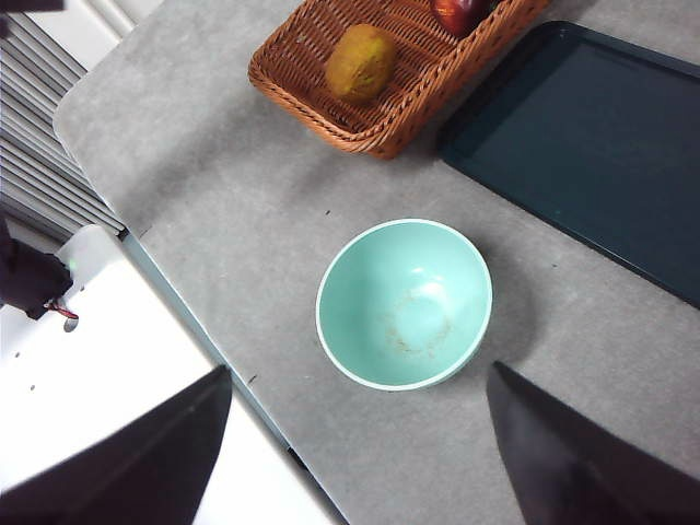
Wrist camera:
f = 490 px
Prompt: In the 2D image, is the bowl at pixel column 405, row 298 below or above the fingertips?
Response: above

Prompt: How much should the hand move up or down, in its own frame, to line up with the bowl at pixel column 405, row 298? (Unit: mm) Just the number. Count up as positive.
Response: -91

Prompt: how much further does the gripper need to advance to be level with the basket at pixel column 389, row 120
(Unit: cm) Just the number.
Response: 28.8

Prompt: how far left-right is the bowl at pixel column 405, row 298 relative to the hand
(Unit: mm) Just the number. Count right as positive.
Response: 35

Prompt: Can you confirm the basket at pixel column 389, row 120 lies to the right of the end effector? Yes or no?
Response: yes

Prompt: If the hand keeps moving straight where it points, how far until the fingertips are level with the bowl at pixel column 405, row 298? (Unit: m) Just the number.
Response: 0.238

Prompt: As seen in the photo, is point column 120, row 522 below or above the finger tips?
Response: below

